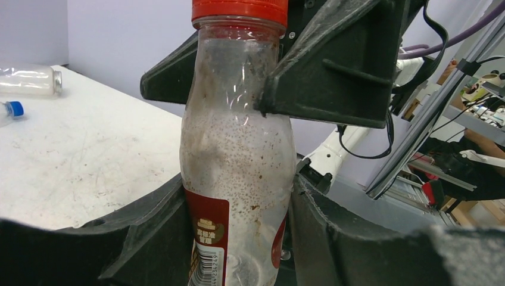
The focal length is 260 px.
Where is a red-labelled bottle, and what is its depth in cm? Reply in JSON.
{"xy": [237, 145], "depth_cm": 10.0}
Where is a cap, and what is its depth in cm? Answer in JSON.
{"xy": [15, 105], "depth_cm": 51.1}
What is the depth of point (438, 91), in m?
0.61
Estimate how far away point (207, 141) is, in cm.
10.1
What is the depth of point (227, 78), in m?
0.10
